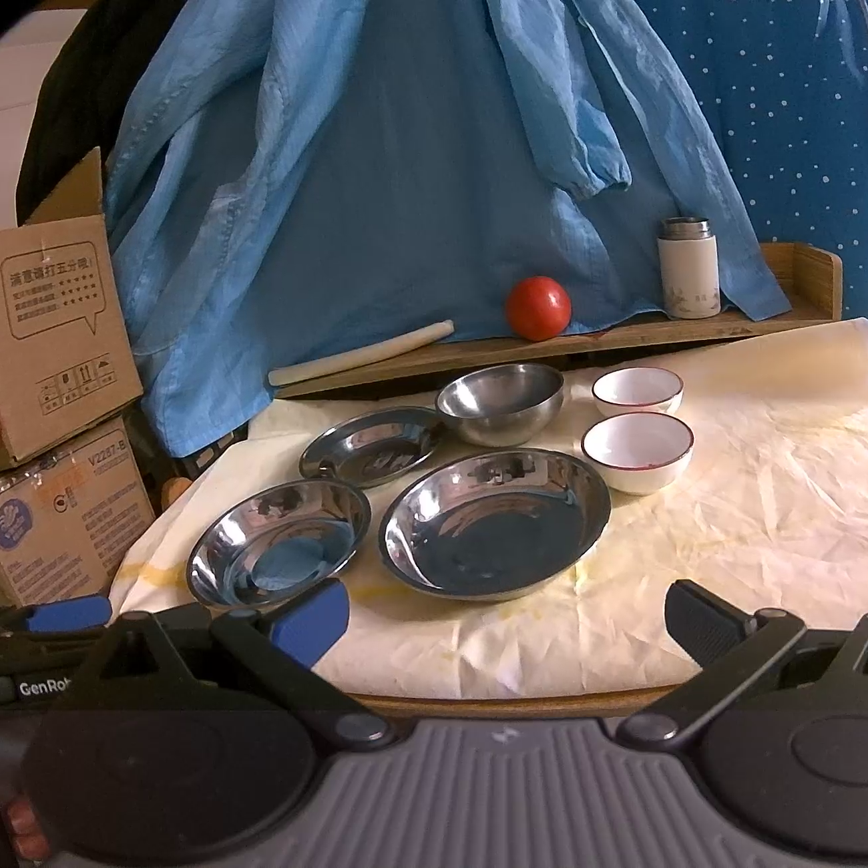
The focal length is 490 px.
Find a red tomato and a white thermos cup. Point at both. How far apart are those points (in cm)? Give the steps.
Red tomato: pixel (538, 308), depth ~ 49.5 cm
White thermos cup: pixel (688, 268), depth ~ 47.2 cm
Difference in the image plane ~ 16.9 cm
Depth difference = 49.5 - 47.2 = 2.3 cm
Straight-line distance = sqrt(difference in the image plane**2 + depth difference**2) = sqrt(16.9**2 + 2.3**2) = 17.1 cm
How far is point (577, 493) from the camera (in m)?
0.362
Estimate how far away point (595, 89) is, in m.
0.409
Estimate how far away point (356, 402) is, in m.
0.598
